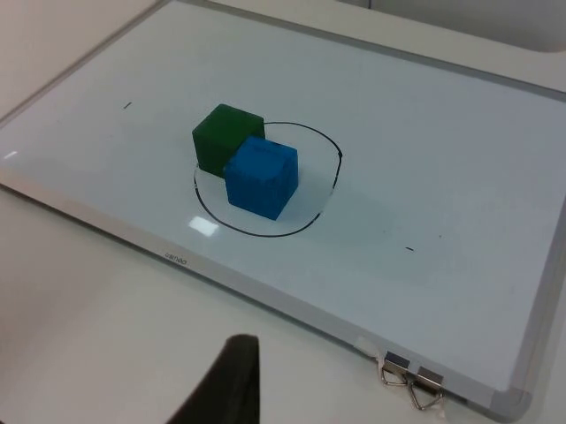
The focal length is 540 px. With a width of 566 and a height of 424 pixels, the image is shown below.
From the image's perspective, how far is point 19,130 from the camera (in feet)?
1.981

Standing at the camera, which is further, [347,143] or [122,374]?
[347,143]

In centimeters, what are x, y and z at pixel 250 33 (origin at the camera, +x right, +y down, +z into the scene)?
(-4.1, -25.4, 70.7)

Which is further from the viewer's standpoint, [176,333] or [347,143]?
[347,143]

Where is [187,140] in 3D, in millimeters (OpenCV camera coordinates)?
(-101, -93, 576)

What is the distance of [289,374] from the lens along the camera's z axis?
402 mm

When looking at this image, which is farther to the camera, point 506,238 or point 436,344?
point 506,238

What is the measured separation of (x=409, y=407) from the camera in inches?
15.18

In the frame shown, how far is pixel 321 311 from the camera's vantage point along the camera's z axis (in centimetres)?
43.3

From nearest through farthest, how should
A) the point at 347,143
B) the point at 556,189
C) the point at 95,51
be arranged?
the point at 556,189, the point at 347,143, the point at 95,51

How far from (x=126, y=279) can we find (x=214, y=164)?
0.138 m

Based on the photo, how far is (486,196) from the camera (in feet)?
1.660

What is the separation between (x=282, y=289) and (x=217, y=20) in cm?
44.4

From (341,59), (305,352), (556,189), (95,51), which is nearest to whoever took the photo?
(305,352)

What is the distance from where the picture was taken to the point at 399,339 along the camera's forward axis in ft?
1.359

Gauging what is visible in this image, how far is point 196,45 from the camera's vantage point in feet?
2.278

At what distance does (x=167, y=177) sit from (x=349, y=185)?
0.598ft

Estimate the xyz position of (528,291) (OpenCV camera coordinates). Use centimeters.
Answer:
(19.8, 5.2, 43.8)

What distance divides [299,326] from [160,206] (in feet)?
0.610

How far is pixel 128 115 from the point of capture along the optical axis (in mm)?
610

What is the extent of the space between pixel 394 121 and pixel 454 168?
0.289 feet

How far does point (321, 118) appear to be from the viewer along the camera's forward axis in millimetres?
588

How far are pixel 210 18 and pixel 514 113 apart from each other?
41.1 centimetres
